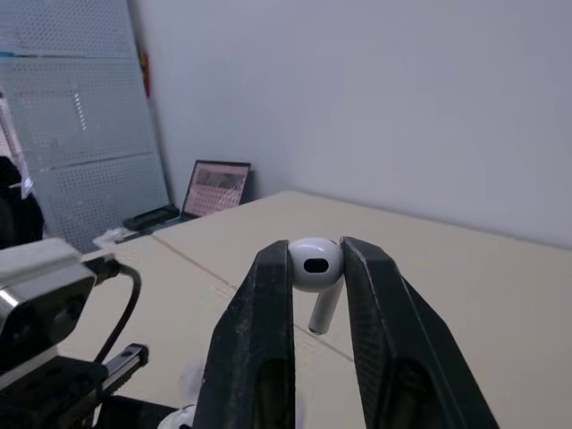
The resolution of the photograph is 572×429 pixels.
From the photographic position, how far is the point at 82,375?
18.1cm

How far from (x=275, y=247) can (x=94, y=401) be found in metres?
0.159

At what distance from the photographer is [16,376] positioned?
0.559ft

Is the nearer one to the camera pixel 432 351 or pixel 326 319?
pixel 432 351

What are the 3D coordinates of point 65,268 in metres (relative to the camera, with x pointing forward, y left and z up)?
(0.143, 0.091, -0.021)

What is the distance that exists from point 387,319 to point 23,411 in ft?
0.530

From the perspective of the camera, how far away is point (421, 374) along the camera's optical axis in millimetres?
59

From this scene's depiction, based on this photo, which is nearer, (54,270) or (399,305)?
(399,305)

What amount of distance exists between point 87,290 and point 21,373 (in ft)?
0.211

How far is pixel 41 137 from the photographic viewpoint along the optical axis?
1.104 metres

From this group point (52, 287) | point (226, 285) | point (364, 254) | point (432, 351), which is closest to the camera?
point (432, 351)

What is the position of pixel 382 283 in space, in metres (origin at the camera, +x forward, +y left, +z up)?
(0.073, -0.020, -0.014)

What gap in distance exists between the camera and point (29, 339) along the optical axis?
13.9cm

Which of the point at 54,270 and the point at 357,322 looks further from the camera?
the point at 54,270

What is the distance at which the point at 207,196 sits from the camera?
3.843 ft

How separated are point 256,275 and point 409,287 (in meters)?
0.032

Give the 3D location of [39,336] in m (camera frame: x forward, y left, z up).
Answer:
(0.146, 0.104, -0.051)

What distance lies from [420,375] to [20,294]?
0.445ft

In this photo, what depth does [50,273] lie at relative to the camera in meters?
0.137

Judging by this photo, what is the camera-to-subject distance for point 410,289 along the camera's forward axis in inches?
2.85

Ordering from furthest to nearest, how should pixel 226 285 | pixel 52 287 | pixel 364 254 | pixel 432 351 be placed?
pixel 226 285 → pixel 52 287 → pixel 364 254 → pixel 432 351

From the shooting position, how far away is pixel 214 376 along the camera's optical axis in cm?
5.9

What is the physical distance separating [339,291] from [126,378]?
0.126 m
